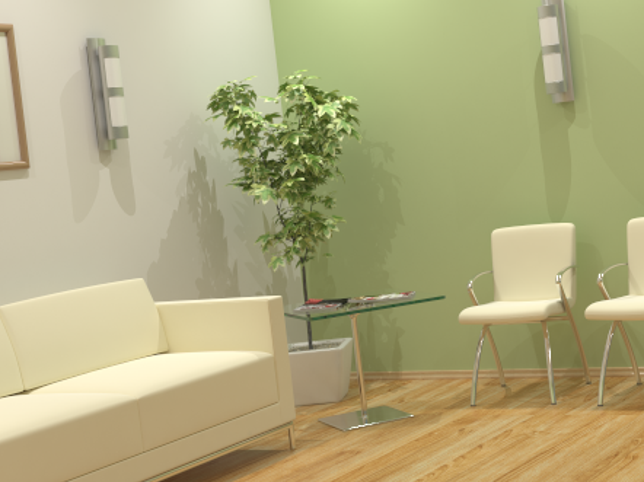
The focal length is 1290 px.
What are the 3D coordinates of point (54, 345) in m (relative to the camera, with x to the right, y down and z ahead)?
(-1.18, 0.46, 5.97)

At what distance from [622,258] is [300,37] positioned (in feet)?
8.07

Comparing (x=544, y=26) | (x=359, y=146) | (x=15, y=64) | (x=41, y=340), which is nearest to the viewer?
(x=41, y=340)

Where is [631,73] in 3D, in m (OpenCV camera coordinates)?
(1.66, -0.90, 6.79)

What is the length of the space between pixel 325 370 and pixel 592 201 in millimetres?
1765

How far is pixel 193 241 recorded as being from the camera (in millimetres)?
7384

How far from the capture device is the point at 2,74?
6.34m

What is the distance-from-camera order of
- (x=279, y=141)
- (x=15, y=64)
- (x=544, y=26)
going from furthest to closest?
1. (x=279, y=141)
2. (x=544, y=26)
3. (x=15, y=64)

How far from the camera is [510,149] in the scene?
7258mm

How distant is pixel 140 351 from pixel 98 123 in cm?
124

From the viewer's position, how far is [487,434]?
6051 millimetres

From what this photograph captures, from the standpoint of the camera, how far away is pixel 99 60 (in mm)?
6742

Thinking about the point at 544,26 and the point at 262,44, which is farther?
the point at 262,44

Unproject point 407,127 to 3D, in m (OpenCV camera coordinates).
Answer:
(0.50, -0.67, 7.63)

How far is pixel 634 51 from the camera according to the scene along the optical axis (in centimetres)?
677

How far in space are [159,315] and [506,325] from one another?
2.04m

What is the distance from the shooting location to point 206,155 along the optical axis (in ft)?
24.7

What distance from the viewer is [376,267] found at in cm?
786

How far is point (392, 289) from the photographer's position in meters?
7.19

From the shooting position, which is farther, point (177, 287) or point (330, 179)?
point (330, 179)

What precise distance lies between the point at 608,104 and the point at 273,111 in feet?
7.18

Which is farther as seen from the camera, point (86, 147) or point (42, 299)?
point (86, 147)

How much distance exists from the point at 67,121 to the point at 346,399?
2198 mm
